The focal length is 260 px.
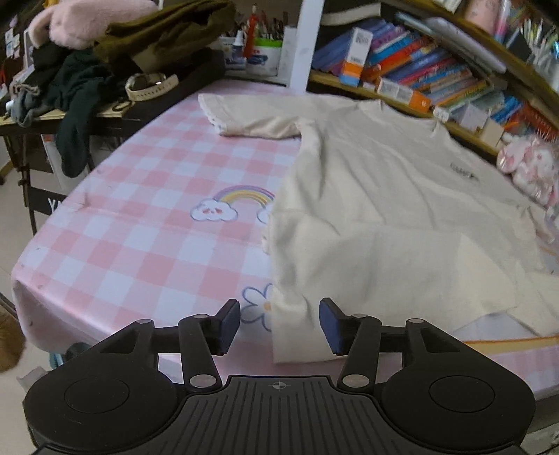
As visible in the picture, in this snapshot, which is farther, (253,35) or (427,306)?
(253,35)

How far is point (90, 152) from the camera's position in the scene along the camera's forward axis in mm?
369

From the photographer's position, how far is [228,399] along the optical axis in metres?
0.053

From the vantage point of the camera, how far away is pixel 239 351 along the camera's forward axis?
149 mm

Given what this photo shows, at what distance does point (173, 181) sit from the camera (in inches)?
9.64

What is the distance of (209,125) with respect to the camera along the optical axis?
1.106ft

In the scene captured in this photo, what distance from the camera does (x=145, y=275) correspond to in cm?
17.3

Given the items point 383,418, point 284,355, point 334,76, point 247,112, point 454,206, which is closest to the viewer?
point 383,418

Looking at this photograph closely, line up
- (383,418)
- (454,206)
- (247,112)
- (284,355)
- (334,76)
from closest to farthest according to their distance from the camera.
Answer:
(383,418) < (284,355) < (454,206) < (247,112) < (334,76)

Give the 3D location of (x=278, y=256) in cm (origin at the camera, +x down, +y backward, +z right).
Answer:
(1.2, -19.8, -0.1)

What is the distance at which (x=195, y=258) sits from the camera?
191mm

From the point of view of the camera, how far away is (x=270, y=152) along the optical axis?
30.6cm

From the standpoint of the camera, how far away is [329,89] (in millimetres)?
545

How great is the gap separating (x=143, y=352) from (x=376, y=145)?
0.410 m

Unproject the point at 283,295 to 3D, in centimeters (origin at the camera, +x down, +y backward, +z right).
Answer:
(3.8, -17.5, 0.2)

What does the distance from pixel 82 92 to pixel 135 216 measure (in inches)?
12.32

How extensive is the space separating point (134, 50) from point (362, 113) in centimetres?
45.7

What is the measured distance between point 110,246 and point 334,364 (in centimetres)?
19.2

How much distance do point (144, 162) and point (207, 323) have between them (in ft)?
0.775

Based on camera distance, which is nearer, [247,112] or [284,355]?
[284,355]

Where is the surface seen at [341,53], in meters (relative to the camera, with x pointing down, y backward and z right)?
(-0.452, -0.501, 0.147)

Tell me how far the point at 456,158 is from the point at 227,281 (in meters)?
0.522

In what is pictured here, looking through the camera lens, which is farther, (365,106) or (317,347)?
(365,106)
